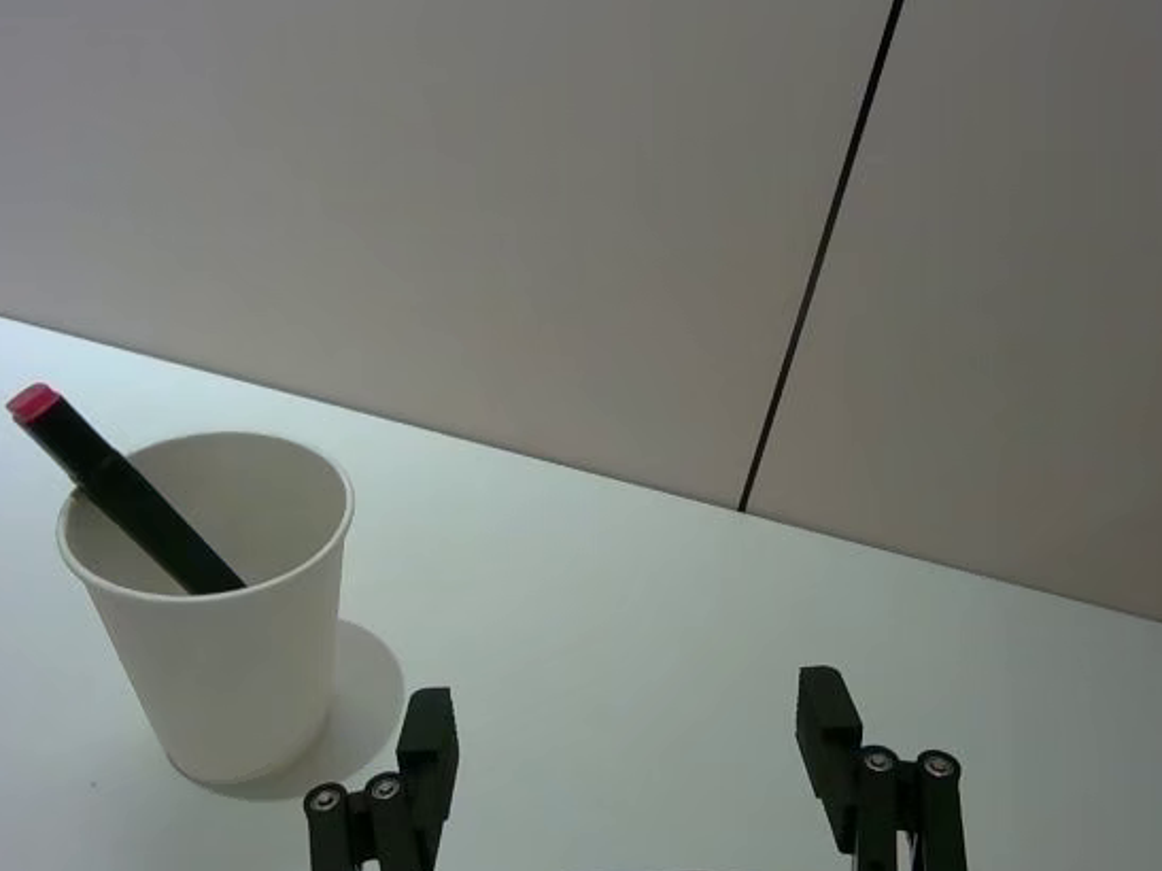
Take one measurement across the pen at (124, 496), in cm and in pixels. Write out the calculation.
Physical size: about 1.7 cm
Opposite edges: (105, 515), (143, 478)
Apparent size = sqrt((143 - 105)^2 + (515 - 478)^2) = 53 px
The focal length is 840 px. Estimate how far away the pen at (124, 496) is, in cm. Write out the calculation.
Depth = focal length * physical size / apparent size = 840 * 1.7 / 53 = 26.9 cm
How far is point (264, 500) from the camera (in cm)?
31.9
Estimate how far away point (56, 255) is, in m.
0.51
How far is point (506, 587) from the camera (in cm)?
42.8
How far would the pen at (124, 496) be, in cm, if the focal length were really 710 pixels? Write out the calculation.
Depth = focal length * physical size / apparent size = 710 * 1.7 / 53 = 22.8 cm
